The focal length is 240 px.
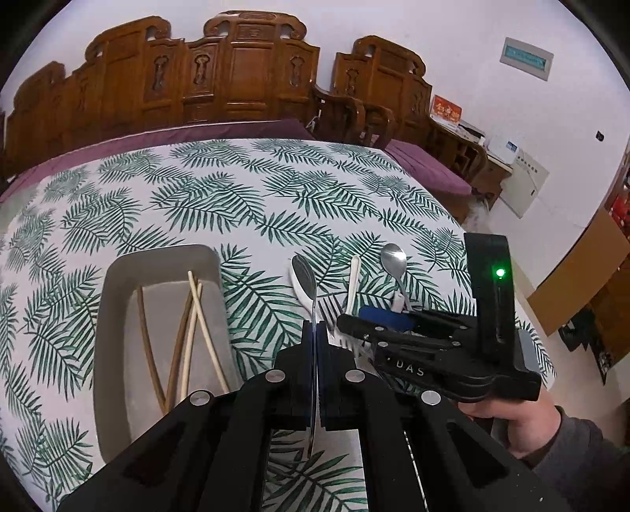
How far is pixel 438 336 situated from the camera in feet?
0.65

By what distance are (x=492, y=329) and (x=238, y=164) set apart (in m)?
0.50

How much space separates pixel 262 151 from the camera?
0.52 metres

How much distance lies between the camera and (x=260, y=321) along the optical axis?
24.1 centimetres

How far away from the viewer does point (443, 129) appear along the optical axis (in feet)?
3.84

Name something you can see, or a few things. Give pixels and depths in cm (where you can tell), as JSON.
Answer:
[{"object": "grey tray", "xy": [118, 299], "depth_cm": 18.9}, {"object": "steel spoon", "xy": [305, 274]}]

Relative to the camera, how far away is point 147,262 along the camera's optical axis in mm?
210

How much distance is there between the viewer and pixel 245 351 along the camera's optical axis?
217 mm

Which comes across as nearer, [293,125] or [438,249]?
[438,249]

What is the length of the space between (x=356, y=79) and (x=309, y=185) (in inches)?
44.15

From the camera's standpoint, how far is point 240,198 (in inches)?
14.86

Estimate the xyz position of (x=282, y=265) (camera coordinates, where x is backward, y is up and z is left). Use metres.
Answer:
(-0.298, 0.003, 0.040)

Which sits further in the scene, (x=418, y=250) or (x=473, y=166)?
(x=473, y=166)

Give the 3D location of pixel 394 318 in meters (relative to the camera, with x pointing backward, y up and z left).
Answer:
(-0.221, -0.049, -0.077)

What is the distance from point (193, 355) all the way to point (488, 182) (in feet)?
5.86

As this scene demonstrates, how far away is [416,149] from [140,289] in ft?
4.91

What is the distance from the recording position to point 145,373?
0.17 meters

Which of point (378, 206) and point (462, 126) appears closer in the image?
point (378, 206)
